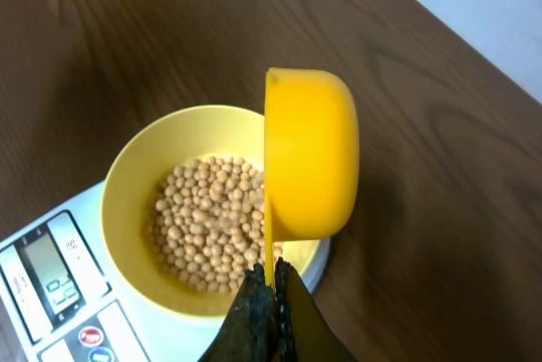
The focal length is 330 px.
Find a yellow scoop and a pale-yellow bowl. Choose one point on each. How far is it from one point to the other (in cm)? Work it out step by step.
Yellow scoop: at (310, 112), depth ≈ 10.0 cm
Pale-yellow bowl: at (203, 131), depth ≈ 20.4 cm
Gap across the image ≈ 5.2 cm
Depth gap = 20.4 - 10.0 = 10.4 cm
Distance = sqrt(gap across the image^2 + depth gap^2) = sqrt(5.2^2 + 10.4^2) = 11.6 cm
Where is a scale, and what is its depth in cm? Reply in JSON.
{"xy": [82, 318], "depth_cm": 20.5}
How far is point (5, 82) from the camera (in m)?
0.289
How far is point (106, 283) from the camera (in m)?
0.212
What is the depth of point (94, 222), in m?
0.225
